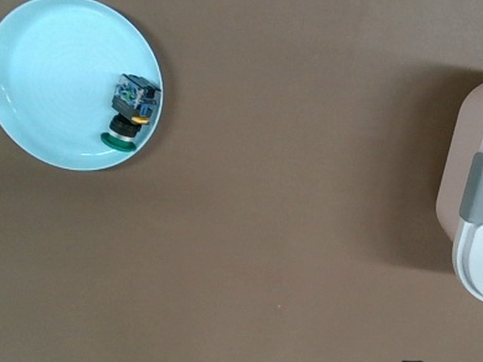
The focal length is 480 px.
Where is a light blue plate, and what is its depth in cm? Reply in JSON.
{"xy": [57, 55], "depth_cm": 51.4}
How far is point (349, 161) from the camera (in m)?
0.576
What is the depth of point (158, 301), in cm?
61.8
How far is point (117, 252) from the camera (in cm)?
59.3
